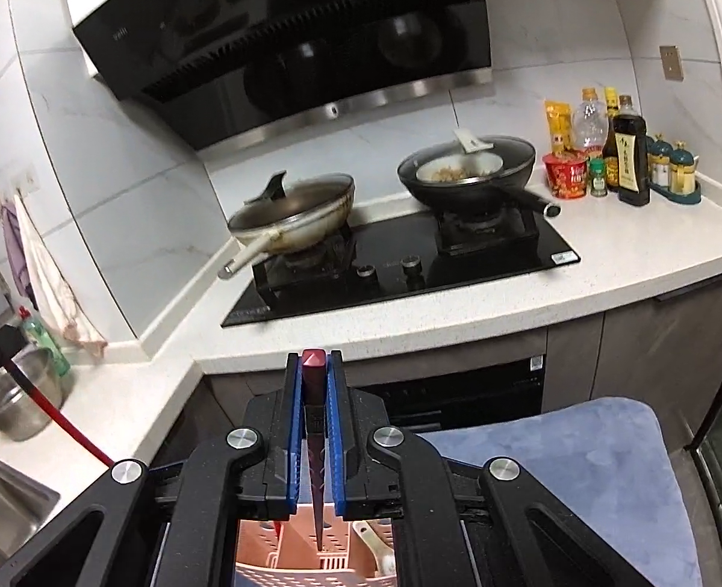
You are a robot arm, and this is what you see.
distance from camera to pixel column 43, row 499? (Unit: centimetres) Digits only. 39.0
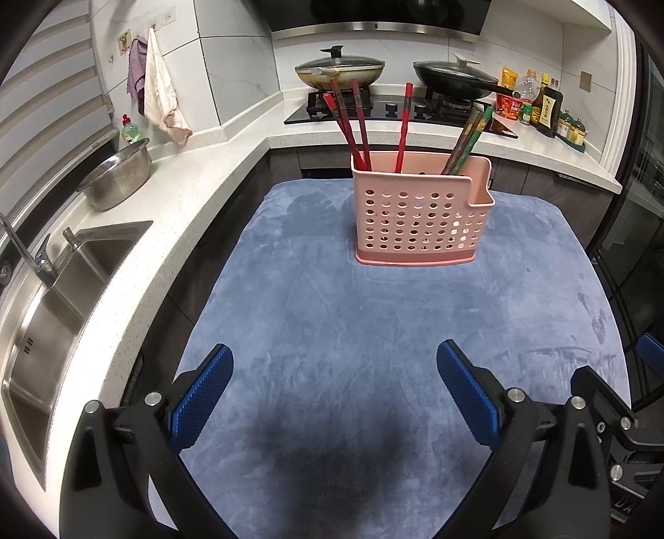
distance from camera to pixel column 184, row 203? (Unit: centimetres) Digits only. 42.9
